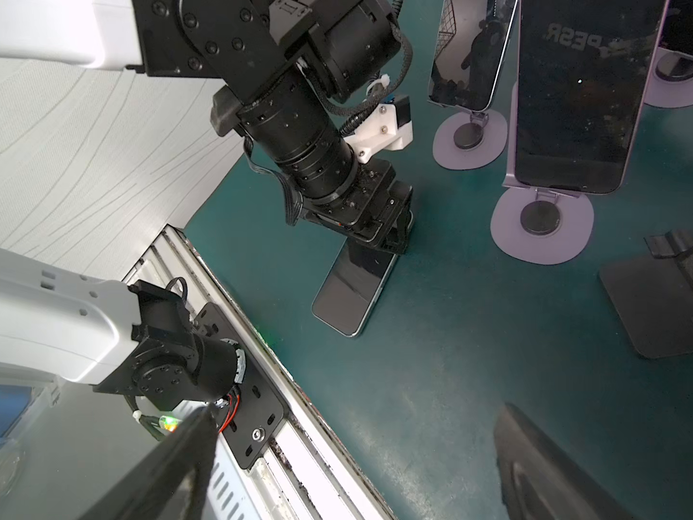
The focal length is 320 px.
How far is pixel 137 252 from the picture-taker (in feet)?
1.93

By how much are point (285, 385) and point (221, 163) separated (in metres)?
0.42

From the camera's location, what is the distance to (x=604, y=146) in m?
0.21

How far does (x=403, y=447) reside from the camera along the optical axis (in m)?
0.29

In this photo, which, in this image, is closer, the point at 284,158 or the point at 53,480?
the point at 284,158

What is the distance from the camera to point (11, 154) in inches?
16.87

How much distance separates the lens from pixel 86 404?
505 millimetres

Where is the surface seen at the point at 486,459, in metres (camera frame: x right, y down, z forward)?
(0.109, 0.143, 0.256)

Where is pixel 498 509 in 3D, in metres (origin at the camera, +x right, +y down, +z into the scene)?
(0.111, 0.169, 0.243)

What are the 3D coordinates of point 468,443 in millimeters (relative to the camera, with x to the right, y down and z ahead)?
(98, 137, 266)

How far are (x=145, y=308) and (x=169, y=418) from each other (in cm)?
16.9

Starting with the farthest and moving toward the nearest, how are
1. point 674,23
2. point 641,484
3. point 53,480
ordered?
point 53,480 → point 674,23 → point 641,484

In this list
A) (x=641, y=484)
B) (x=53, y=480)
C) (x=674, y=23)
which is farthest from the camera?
(x=53, y=480)

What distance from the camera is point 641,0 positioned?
15.5 cm

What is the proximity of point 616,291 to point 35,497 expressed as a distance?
0.73 meters

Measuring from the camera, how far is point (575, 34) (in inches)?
7.04

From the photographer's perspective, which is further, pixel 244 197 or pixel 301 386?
pixel 244 197

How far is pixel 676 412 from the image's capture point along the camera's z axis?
216 millimetres

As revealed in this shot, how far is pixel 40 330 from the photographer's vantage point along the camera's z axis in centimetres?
21.6

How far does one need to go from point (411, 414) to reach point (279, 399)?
0.14m

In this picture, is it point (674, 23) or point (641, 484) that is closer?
point (641, 484)

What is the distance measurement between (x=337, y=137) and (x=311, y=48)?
0.06m

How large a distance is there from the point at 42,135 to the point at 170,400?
396 millimetres
